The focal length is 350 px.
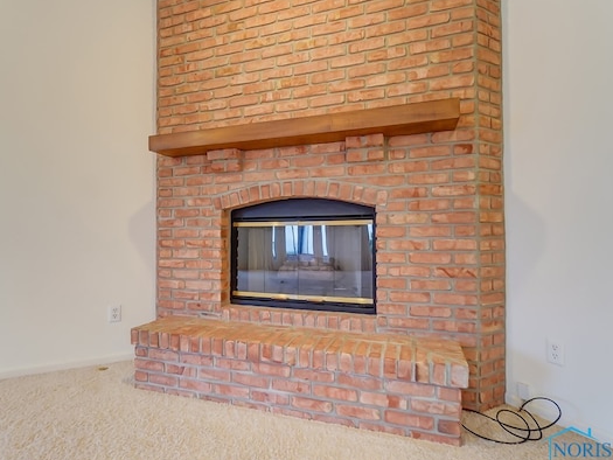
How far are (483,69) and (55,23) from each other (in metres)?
2.62

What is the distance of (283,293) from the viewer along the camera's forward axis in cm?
219

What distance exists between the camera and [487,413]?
169 cm

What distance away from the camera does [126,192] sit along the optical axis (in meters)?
2.41

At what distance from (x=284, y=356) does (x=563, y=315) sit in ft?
4.31

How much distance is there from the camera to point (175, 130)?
7.58ft

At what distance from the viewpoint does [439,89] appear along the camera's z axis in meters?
1.79

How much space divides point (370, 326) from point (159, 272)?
145 cm

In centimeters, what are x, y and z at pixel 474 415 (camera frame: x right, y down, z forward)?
(81, 89, 168)

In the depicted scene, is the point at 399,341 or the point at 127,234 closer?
the point at 399,341

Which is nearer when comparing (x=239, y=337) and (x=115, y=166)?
(x=239, y=337)

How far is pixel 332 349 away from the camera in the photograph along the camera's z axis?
1628 mm

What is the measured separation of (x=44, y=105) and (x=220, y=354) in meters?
1.94

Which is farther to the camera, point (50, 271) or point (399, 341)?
point (50, 271)

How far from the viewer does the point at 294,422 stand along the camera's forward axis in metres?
1.62

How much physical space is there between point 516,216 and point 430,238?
44cm

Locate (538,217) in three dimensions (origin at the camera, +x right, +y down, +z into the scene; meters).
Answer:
(1.12, -0.06, 1.70)

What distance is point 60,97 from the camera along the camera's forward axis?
2.24m

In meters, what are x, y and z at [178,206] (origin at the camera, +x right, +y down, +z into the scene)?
(-0.86, -0.16, 2.31)

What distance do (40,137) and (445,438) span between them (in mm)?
2807

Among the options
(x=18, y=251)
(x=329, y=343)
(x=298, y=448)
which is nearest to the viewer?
(x=298, y=448)

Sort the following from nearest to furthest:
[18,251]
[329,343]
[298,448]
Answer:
[298,448], [329,343], [18,251]

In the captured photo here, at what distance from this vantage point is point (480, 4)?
1.78m
